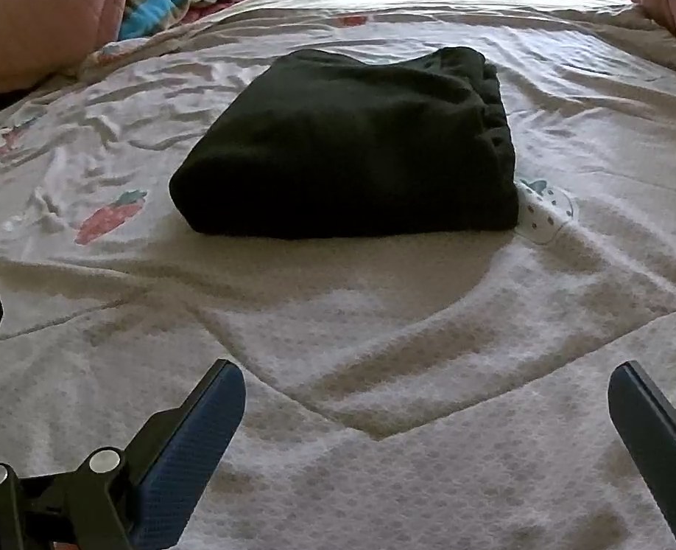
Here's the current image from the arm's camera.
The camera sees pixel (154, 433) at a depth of 8.6 centimetres.
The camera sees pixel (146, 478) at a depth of 7.2 centimetres.
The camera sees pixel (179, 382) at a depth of 18.5 centimetres.
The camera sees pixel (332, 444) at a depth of 15.4 centimetres.
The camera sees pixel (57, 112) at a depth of 56.8 centimetres.
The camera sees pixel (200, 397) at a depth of 9.9 centimetres.
